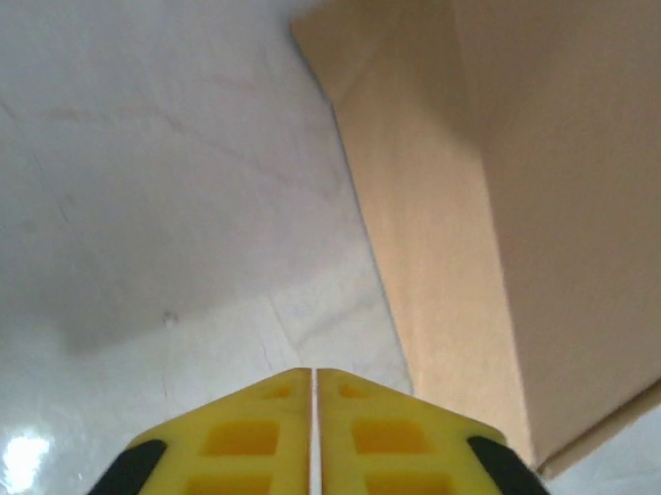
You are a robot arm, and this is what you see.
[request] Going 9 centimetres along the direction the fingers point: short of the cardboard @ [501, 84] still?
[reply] No
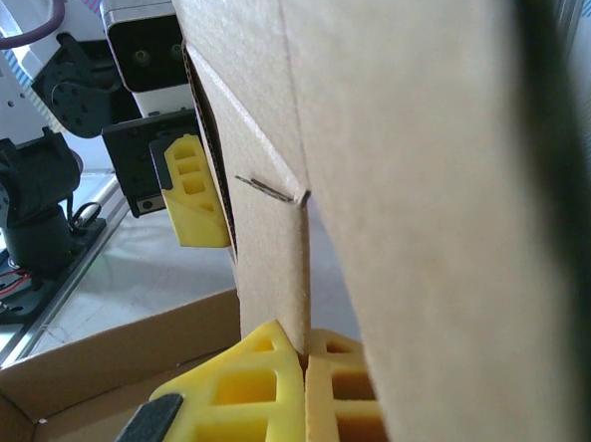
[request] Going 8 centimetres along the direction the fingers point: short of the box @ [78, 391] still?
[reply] Yes
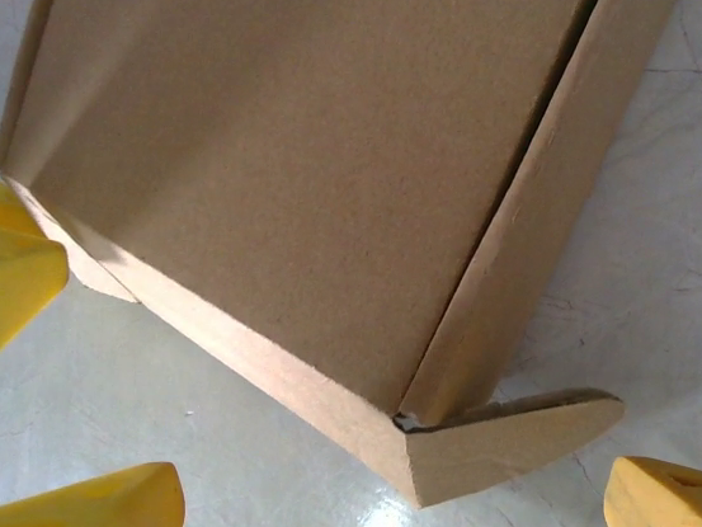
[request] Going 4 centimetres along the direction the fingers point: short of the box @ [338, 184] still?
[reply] No
